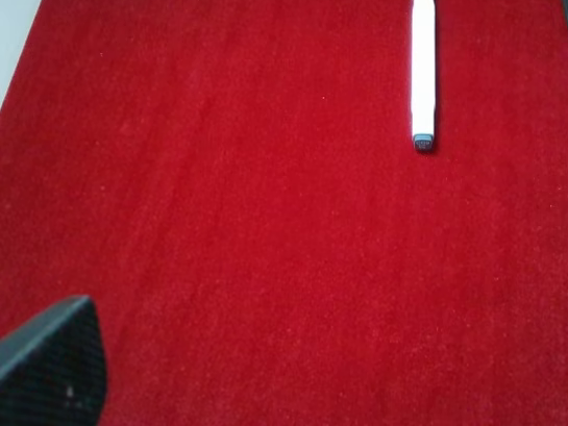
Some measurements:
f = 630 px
### If the white pen at (422, 81) were slid sideways to the farther side edge of the photo, which edge would it reach, right or left?
left

### To slip past the white pen at (422, 81) without contact, should the gripper travel along the left or right part of the frame?
left

